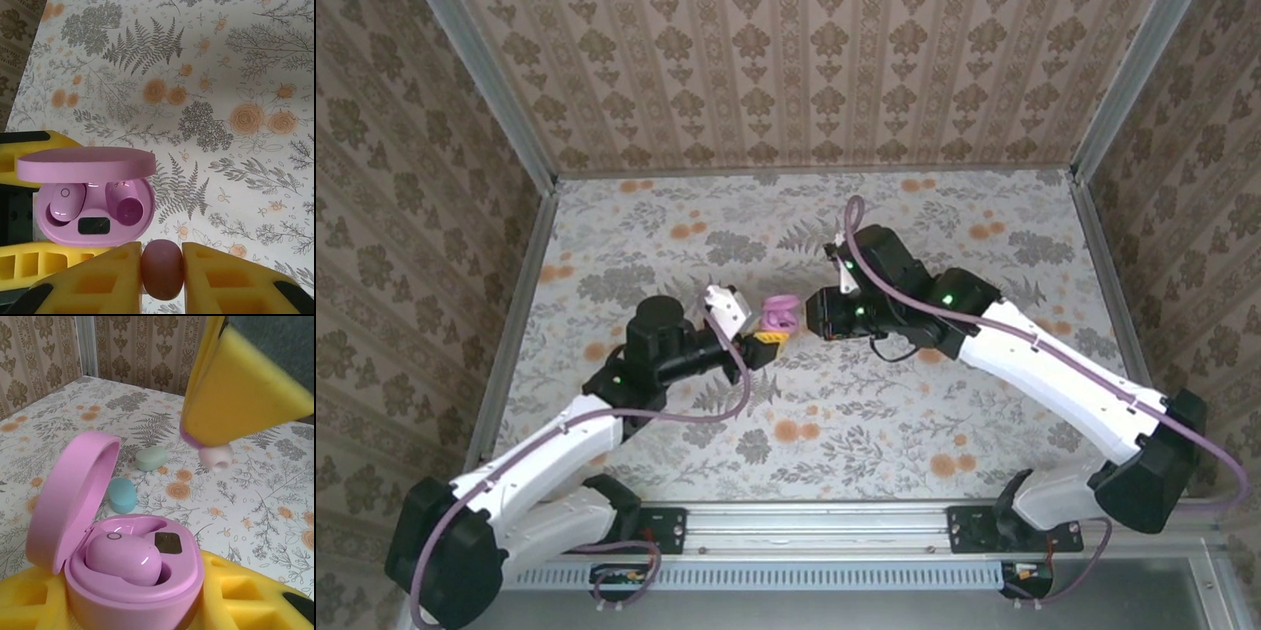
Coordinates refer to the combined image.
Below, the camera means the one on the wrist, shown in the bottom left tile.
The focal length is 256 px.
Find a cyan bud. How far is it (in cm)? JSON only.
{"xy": [122, 494], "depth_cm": 38.0}
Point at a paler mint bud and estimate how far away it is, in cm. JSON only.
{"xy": [151, 458], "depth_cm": 44.7}
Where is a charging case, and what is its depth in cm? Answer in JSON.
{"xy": [133, 604], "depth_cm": 5.6}
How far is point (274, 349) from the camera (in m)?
0.066
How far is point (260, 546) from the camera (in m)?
0.340
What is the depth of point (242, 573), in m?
0.070
